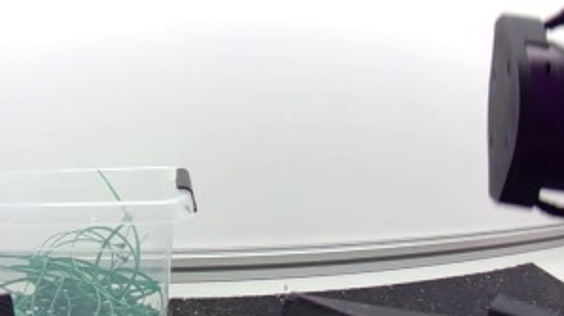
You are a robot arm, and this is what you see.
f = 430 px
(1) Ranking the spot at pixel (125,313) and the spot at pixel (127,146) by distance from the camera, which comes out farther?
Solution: The spot at pixel (127,146).
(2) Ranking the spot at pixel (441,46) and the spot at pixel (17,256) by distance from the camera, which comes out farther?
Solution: The spot at pixel (441,46).
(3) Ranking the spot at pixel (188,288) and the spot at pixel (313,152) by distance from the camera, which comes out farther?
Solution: The spot at pixel (313,152).
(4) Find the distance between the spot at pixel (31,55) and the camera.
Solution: 20.7in.
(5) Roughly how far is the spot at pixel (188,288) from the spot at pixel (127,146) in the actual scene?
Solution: 8.6in.
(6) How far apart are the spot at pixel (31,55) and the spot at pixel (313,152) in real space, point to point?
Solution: 17.4in.
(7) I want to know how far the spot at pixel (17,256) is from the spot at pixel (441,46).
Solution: 27.3in.
